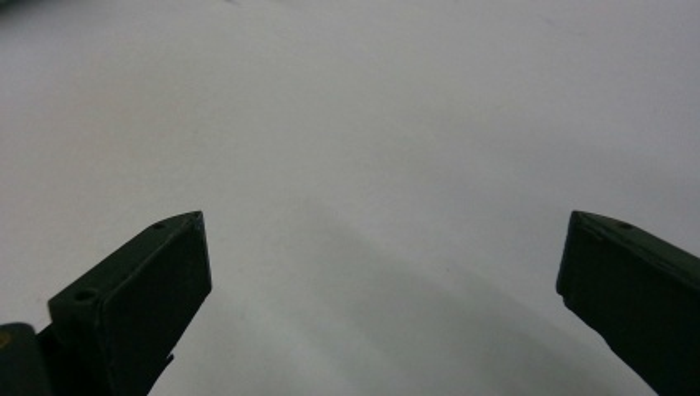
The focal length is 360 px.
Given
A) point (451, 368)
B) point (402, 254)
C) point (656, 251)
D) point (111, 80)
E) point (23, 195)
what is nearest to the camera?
point (656, 251)

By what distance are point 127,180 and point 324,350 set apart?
0.442ft

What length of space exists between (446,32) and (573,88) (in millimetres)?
79

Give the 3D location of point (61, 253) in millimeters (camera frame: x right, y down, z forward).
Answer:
(-132, 26, 164)

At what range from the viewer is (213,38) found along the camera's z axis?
0.245 m

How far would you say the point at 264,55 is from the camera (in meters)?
0.226

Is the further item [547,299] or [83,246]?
[83,246]

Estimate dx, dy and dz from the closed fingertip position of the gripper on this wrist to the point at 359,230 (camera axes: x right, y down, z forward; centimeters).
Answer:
(-0.5, 0.7, 3.7)

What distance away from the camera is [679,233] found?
0.130 meters

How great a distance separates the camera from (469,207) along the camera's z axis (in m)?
0.148

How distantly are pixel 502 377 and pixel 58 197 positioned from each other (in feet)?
0.715

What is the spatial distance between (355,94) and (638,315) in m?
0.157

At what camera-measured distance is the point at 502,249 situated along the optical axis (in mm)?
136

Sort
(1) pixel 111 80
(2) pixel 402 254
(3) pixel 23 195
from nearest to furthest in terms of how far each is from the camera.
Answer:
(2) pixel 402 254
(3) pixel 23 195
(1) pixel 111 80

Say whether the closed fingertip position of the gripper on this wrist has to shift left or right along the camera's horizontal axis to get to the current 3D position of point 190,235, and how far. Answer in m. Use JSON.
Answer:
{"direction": "left", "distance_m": 0.046}

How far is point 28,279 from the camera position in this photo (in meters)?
0.158

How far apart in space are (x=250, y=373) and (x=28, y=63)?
0.954 ft

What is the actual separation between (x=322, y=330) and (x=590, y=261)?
8.7cm

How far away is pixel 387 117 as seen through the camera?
18.2 cm

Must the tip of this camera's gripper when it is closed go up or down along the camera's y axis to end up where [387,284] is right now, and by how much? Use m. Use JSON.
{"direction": "down", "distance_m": 0.026}

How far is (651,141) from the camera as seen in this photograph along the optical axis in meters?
0.153

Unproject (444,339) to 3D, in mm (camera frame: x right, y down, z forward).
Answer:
(32, 48, 121)

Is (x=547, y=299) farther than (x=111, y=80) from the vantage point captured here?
No

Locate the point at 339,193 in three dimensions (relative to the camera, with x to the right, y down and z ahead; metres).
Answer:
(-0.005, -0.002, 0.160)

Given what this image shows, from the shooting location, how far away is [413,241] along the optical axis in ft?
0.468

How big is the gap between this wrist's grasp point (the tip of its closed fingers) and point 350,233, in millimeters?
38

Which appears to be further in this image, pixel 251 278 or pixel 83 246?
pixel 83 246
